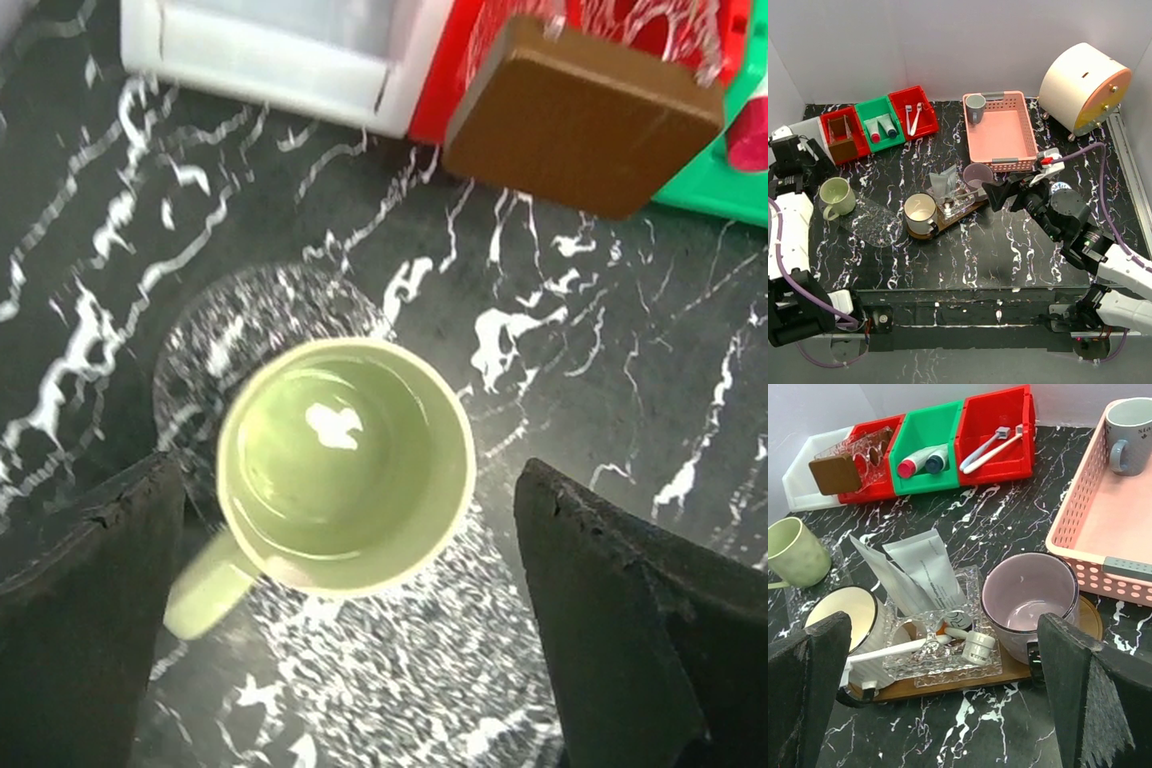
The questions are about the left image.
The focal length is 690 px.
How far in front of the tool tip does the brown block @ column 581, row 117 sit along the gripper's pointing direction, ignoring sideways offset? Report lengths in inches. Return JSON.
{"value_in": 5.1}

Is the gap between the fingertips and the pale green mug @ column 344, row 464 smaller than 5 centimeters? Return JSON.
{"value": false}

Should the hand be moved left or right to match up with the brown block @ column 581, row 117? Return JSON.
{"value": "right"}

